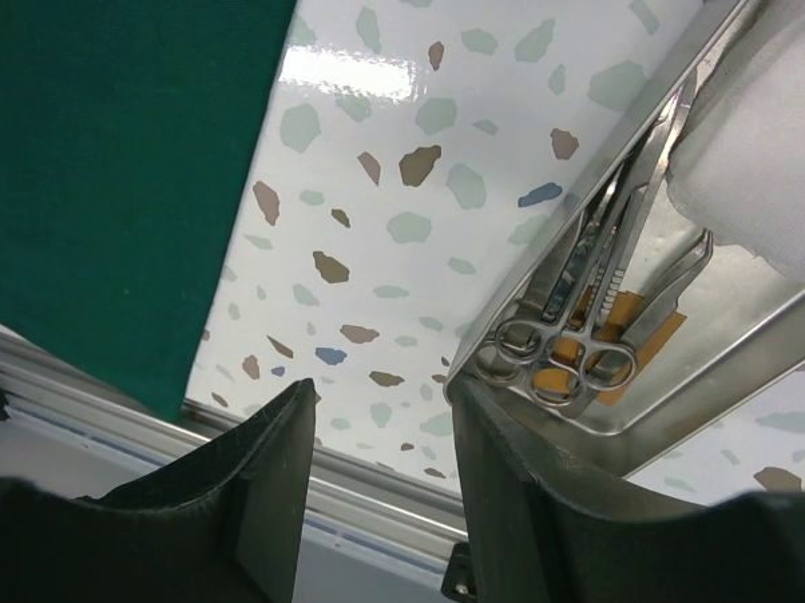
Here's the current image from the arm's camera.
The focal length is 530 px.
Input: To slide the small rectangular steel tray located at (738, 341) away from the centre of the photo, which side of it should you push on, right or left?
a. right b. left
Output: b
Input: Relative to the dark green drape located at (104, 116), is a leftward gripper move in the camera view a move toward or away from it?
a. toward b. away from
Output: a
